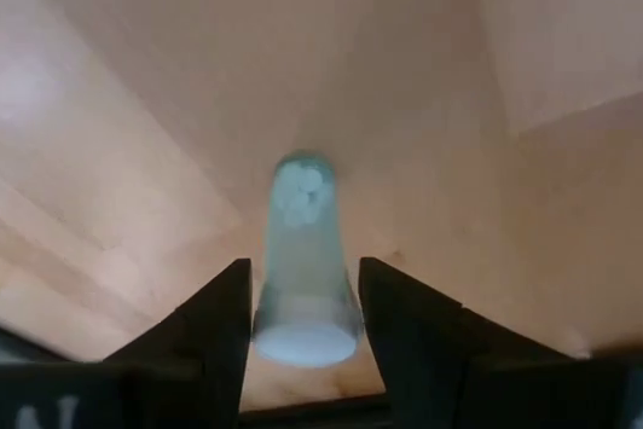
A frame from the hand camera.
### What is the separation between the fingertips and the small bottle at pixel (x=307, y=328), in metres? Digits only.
0.018

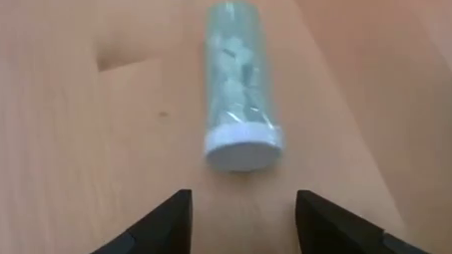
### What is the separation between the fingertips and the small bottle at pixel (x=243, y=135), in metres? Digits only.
0.026

